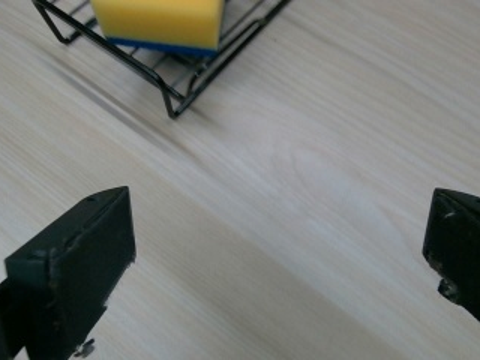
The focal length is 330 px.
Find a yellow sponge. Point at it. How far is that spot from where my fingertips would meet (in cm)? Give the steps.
Where the fingertips would meet: at (274, 198), depth ~ 11.2 cm
Yellow sponge: at (165, 26), depth ~ 18.2 cm
Forward = object depth - fingertip depth = 18.2 - 11.2 = 7.0 cm
Right of the fingertips ~ -5.5 cm
Down from the fingertips ~ -9.2 cm
Straight-line distance = sqrt(forward**2 + right**2 + down**2) = sqrt(7.0**2 + (-5.5)**2 + (-9.2)**2) = 12.8 cm
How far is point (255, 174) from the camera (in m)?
0.21
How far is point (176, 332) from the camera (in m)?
0.18
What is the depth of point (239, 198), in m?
0.21
